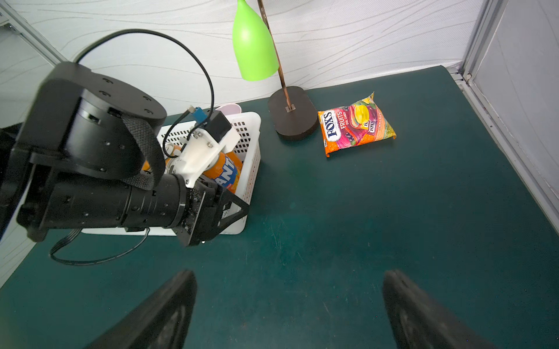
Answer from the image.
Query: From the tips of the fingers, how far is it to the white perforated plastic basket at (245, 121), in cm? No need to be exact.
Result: My estimate: 39 cm.
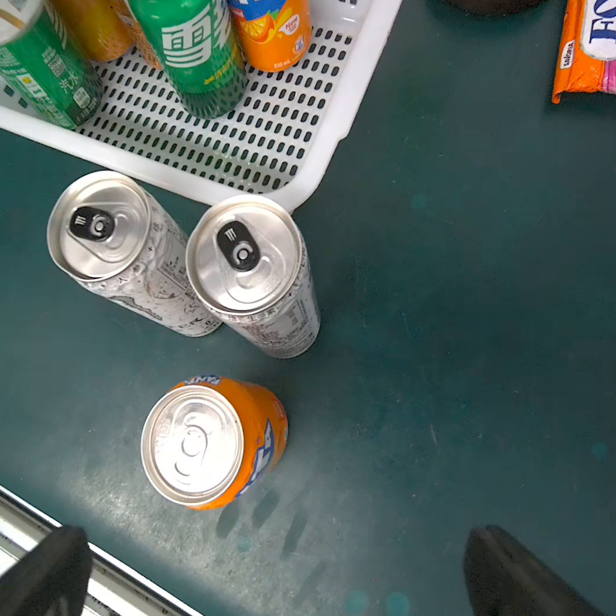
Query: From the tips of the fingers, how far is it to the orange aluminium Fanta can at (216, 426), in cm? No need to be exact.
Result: My estimate: 11 cm.
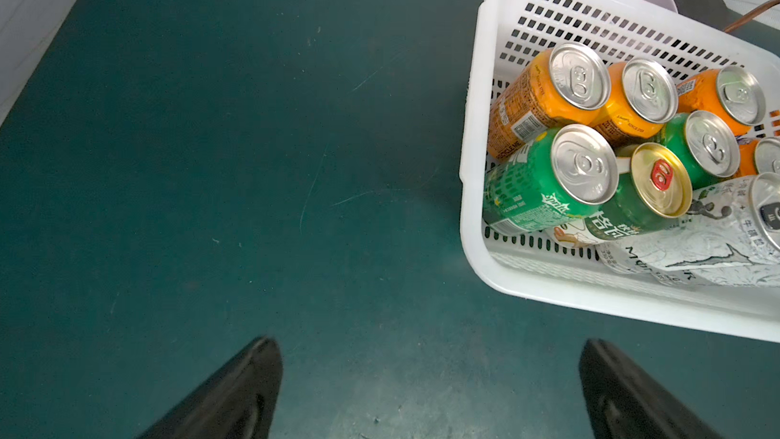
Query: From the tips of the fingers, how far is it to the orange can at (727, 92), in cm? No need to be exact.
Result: My estimate: 33 cm.
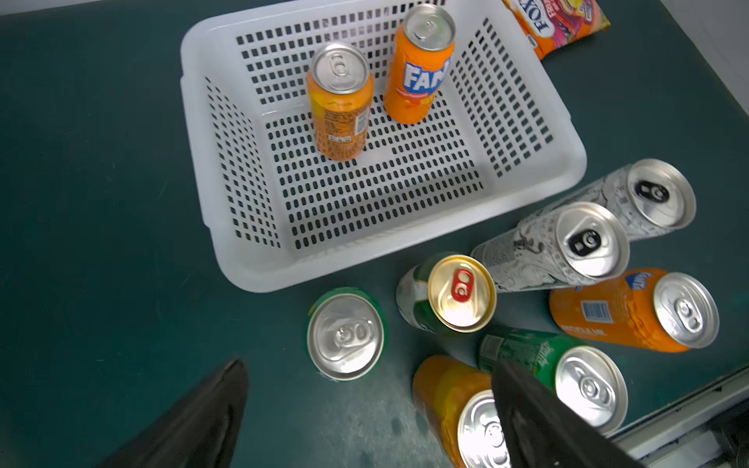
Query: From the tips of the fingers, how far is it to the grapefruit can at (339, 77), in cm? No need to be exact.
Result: My estimate: 23 cm.
